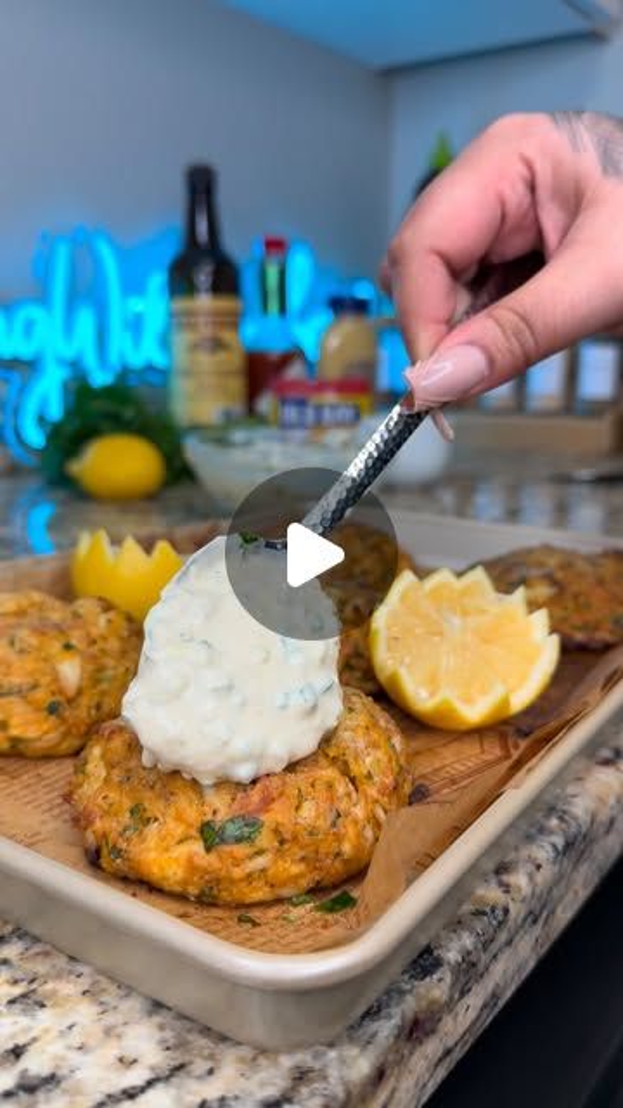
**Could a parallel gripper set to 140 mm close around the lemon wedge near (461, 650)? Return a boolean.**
true

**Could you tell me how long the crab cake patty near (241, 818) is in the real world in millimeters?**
97

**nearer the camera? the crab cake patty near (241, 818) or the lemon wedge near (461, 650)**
crab cake patty

